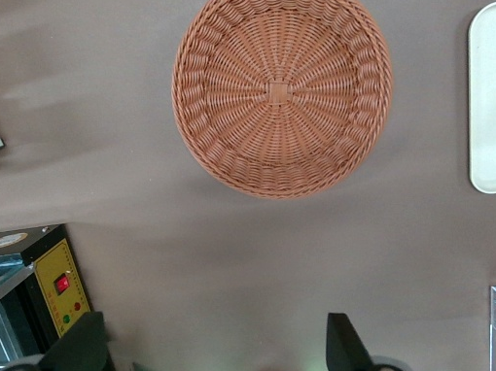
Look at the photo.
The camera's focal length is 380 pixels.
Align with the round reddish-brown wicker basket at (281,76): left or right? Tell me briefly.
Looks like right.

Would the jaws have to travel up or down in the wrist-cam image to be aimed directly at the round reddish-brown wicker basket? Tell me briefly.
Up, in its own frame.

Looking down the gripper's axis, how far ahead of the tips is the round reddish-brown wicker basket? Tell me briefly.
Roughly 40.4 cm.

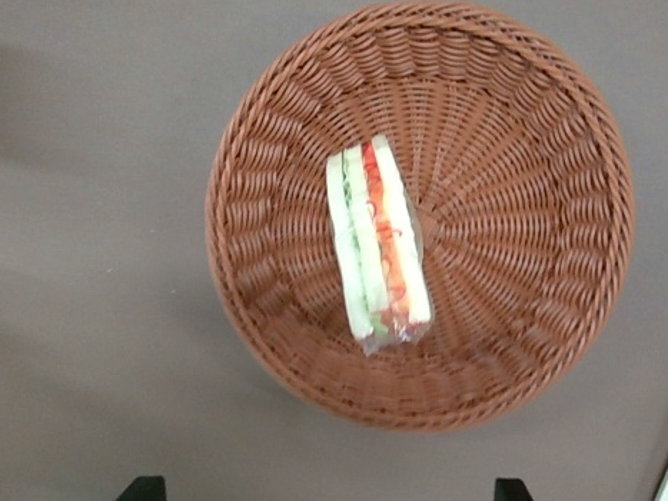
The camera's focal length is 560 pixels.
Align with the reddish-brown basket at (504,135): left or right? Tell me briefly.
Looks like right.

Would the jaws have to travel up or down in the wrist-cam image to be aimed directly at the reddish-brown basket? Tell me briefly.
Up, in its own frame.

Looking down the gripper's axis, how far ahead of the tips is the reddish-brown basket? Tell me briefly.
Roughly 26.8 cm.

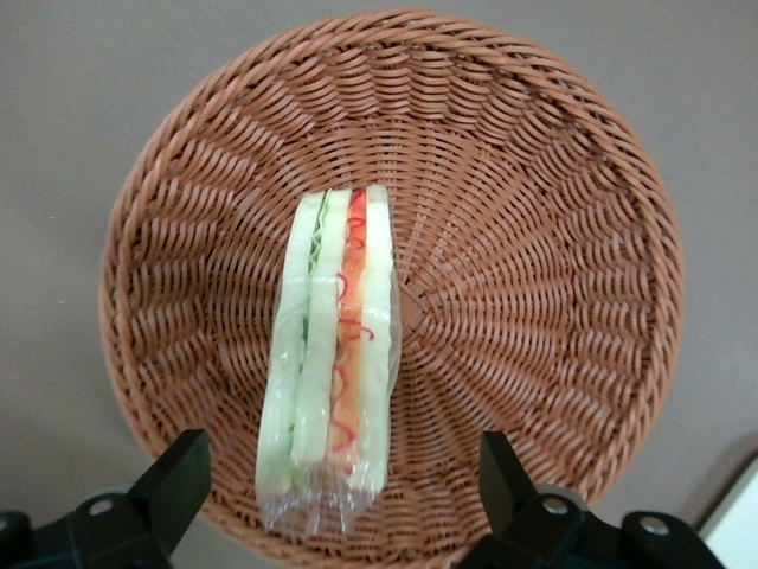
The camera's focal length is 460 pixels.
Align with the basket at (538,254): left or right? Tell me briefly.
Looks like right.

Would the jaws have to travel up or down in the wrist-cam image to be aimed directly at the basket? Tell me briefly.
Up, in its own frame.

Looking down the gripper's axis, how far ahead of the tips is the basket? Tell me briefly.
Roughly 11.4 cm.

